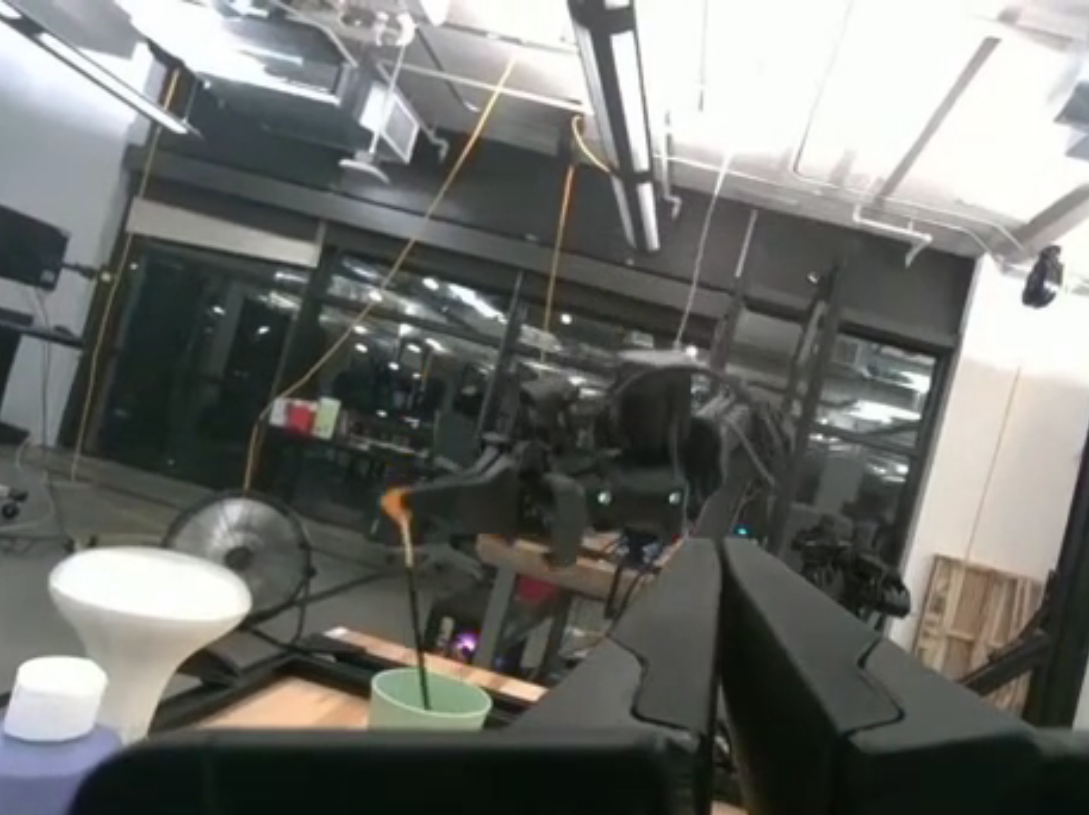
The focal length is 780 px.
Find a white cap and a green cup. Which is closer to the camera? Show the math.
White cap: at (63, 682), depth ≈ 27.9 cm
Green cup: at (396, 689), depth ≈ 53.9 cm
Comparison: 27.9 < 53.9
Answer: white cap
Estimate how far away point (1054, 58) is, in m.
2.969
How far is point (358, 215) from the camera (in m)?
4.739
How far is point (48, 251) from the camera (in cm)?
355.9
